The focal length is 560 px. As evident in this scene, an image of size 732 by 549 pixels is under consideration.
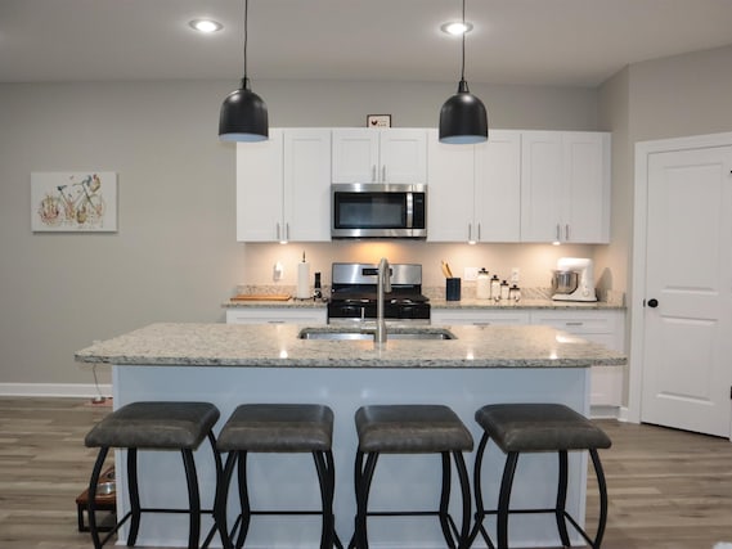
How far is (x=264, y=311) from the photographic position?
4277mm

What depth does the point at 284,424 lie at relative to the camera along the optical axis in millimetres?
1999

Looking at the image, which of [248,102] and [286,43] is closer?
[248,102]

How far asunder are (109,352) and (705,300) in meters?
3.81

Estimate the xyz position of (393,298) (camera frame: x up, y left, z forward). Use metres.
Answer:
(-0.19, -0.21, 4.39)

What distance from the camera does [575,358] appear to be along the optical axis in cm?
212

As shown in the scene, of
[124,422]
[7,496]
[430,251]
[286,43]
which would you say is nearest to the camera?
[124,422]

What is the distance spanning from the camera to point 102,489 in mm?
2671

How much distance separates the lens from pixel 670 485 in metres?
3.15

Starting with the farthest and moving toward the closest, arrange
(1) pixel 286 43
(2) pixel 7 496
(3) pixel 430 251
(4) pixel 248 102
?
(3) pixel 430 251
(1) pixel 286 43
(2) pixel 7 496
(4) pixel 248 102

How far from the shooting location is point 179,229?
4.84m

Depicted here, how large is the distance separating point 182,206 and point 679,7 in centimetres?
385

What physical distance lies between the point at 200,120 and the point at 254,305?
1725mm

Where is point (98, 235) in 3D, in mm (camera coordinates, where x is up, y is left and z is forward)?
(333, 2313, 4859)

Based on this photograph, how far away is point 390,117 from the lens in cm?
469

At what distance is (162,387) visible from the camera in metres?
2.38

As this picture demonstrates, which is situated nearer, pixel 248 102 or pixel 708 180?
pixel 248 102

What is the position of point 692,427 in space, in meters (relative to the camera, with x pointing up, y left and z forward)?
(-1.09, -2.32, 4.04)

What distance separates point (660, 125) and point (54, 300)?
201 inches

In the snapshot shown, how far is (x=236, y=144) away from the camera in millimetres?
4766

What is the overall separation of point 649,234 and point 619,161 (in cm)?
63

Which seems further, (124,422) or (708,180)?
(708,180)

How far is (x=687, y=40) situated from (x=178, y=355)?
3.81m
